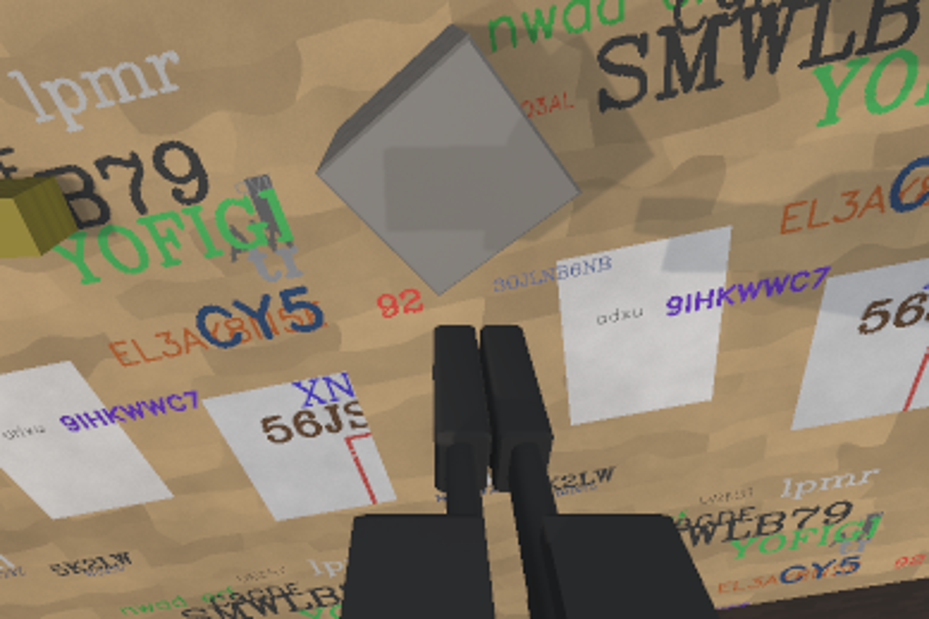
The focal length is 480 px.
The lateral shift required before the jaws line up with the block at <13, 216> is 5 in left.
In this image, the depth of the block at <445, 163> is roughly 5 in.
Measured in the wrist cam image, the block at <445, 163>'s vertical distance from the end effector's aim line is 1 in up.
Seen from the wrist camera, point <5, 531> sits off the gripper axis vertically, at 8 in down.
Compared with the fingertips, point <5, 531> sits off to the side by 9 in left.
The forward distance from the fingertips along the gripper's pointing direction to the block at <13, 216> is 3 in.
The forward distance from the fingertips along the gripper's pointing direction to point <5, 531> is 3 in.
